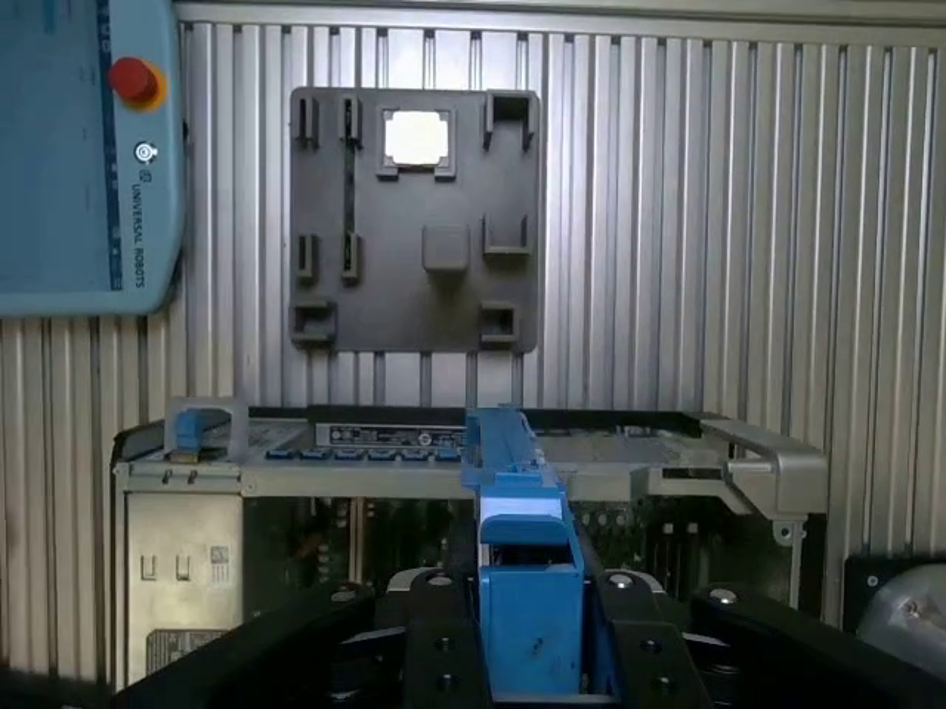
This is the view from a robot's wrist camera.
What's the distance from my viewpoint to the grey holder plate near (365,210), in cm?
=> 48.1cm
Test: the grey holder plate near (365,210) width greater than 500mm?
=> no
